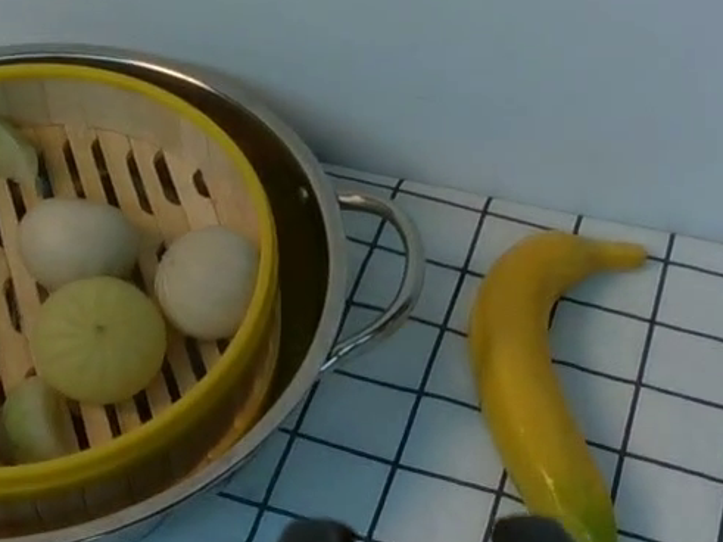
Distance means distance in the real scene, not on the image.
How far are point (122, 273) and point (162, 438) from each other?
0.129m

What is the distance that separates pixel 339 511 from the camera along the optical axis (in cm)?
57.8

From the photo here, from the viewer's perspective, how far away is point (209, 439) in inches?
20.88

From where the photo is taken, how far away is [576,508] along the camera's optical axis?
551 millimetres

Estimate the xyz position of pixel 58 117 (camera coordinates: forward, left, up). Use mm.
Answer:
(662, 150, 76)

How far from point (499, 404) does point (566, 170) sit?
0.499 feet

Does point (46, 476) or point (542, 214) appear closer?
point (46, 476)

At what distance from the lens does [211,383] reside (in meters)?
0.523

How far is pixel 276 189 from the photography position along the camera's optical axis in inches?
24.22

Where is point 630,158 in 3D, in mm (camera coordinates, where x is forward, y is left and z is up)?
(661, -134, 56)

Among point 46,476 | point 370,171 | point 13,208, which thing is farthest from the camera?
point 370,171

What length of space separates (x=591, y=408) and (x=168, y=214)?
22.1 centimetres

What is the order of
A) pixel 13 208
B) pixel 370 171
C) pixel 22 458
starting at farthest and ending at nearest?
pixel 370 171, pixel 13 208, pixel 22 458

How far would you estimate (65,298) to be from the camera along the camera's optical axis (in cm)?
57.5

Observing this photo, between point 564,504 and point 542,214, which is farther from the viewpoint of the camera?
point 542,214

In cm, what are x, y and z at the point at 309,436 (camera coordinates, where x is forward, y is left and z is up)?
(60.3, 2.3, -7.5)

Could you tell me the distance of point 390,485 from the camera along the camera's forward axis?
1.927ft

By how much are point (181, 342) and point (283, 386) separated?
0.078m

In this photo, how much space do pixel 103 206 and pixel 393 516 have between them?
199mm

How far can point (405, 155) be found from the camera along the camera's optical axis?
0.701 m

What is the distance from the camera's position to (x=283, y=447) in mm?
599

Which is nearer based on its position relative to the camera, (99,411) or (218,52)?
(99,411)

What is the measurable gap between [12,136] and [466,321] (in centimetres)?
24.0
